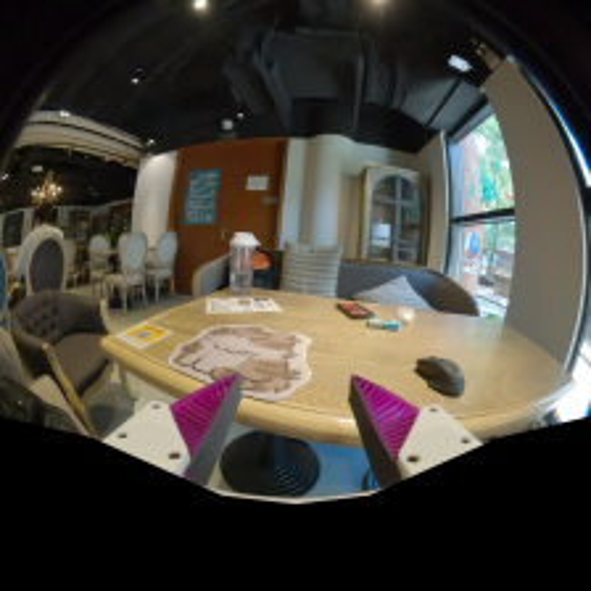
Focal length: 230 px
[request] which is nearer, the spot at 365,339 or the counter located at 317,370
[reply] counter located at 317,370
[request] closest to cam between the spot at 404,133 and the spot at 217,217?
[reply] spot at 404,133
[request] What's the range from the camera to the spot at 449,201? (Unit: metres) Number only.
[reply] 1.90
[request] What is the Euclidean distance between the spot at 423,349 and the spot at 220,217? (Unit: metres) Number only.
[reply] 3.34
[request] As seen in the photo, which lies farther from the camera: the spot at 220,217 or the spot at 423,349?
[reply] spot at 220,217
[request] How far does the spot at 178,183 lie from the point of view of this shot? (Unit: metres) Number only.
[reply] 3.07
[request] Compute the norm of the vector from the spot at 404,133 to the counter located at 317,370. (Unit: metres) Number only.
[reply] 3.35
